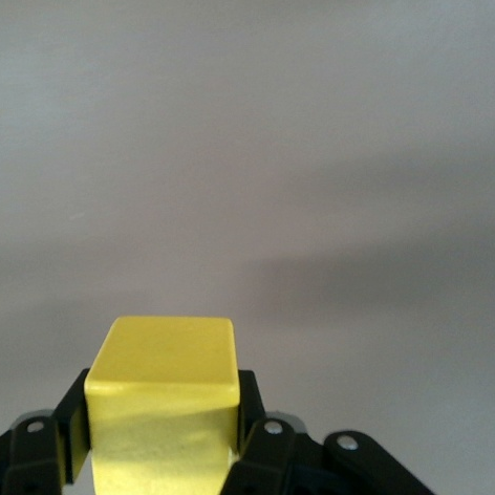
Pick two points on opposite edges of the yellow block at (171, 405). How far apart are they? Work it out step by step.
Actual size ~ 4.8 cm
Opposite edges: (87, 405), (237, 405)
Size in pixels = 237 - 87 = 150 px
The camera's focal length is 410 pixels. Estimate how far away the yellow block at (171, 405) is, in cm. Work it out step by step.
Distance = focal length * actual size / size in pixels = 410 * 4.8 / 150 = 13.1 cm
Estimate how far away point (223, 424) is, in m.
0.129
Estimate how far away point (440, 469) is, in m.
0.372
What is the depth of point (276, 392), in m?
0.359
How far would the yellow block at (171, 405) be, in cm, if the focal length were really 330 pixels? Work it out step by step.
Distance = focal length * actual size / size in pixels = 330 * 4.8 / 150 = 10.6 cm
